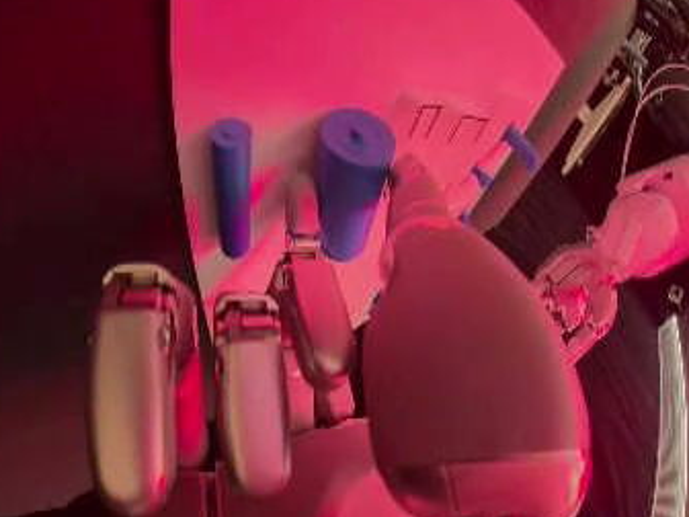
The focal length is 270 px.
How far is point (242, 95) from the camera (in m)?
0.083
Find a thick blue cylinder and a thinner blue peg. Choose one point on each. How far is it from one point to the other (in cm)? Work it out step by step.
Thick blue cylinder: at (351, 177), depth ≈ 10.9 cm
Thinner blue peg: at (232, 181), depth ≈ 9.1 cm
Offset in the image plane ≈ 4.3 cm
Depth offset = 10.9 − 9.1 = 1.8 cm
Distance = √(offset in the image plane² + depth offset²) = √(4.3² + 1.8²) = 4.7 cm
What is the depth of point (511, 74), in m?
0.185
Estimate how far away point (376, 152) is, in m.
0.109
